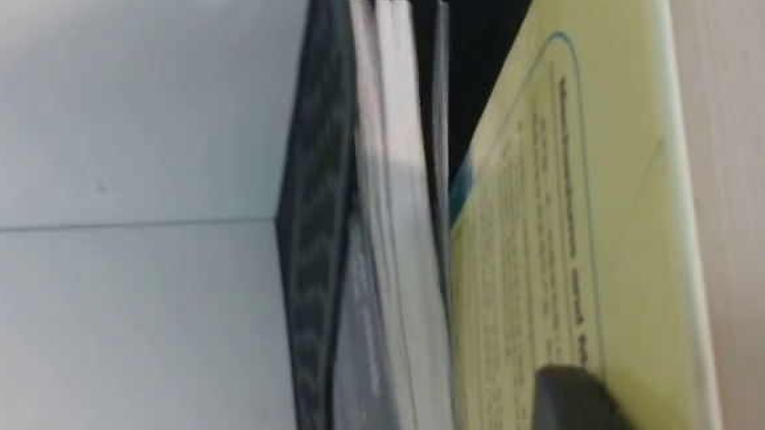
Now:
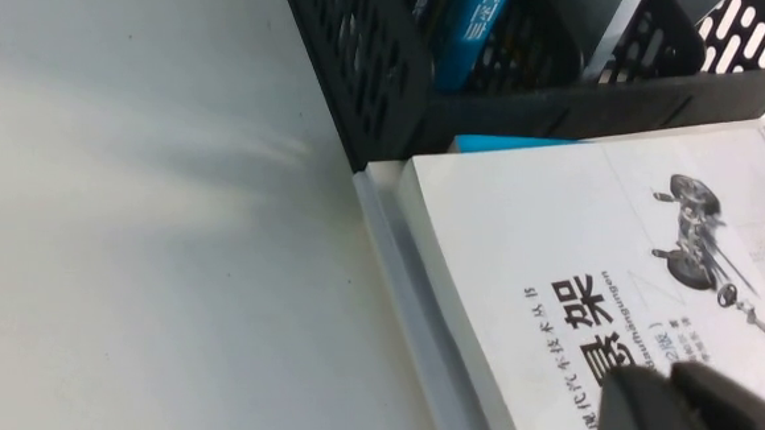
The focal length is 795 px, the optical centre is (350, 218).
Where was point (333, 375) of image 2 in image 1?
out of view
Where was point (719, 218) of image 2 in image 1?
out of view
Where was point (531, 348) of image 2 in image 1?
out of view
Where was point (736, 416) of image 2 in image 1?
on the gripper
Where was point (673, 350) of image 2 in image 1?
out of view
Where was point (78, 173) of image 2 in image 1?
out of view
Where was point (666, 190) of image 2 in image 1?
out of view
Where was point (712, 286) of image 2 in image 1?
out of view
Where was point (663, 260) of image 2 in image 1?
out of view
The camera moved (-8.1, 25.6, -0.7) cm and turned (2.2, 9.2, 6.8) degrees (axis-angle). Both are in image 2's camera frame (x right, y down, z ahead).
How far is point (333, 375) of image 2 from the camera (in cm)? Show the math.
Match in image 1: out of view, so can't triangulate
Depth by eye ≈ 37.1 cm
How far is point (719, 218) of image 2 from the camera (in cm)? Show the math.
Match in image 1: out of view, so can't triangulate
Depth by eye ≈ 38.0 cm
